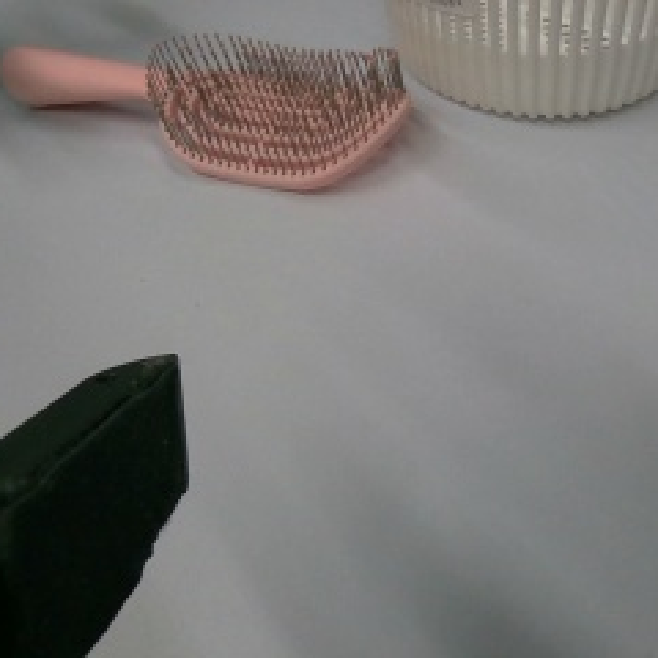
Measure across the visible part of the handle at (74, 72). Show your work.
Actual size ≈ 2.2 cm
Opposite edges: (74, 56), (74, 102)
Apparent size = 102 - 56 = 46 px
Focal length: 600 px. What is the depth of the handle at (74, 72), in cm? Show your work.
Depth = focal length · actual size / apparent size = 600 · 2.2 / 46 = 28.7 cm
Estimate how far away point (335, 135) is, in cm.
24.4
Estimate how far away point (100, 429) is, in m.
0.065
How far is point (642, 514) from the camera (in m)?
0.150
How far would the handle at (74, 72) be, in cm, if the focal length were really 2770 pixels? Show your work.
Depth = focal length · actual size / apparent size = 2770 · 2.2 / 46 = 132.5 cm
